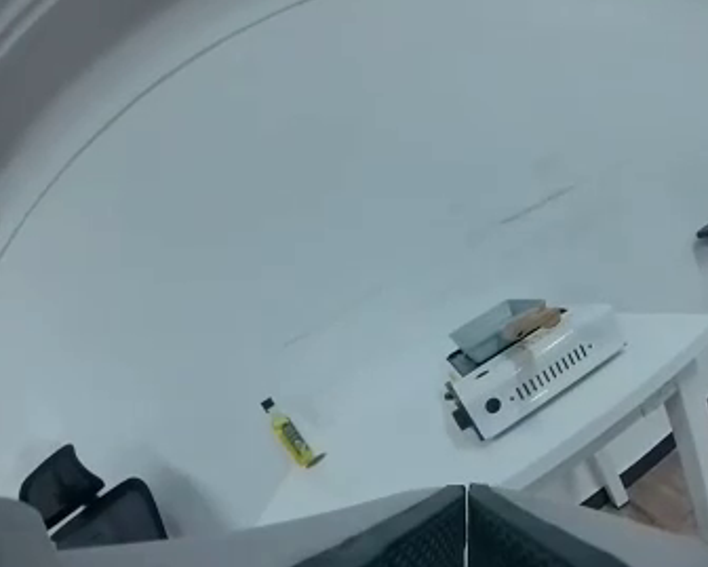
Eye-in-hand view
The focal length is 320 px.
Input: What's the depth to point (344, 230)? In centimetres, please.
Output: 98.1 cm.
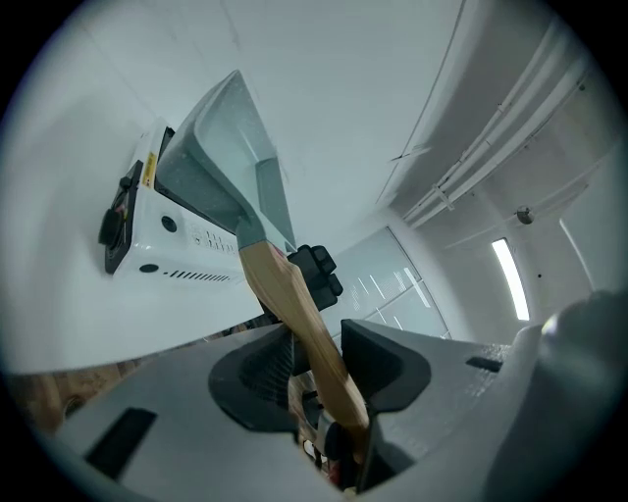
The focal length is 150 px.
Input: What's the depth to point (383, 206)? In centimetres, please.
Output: 234.7 cm.
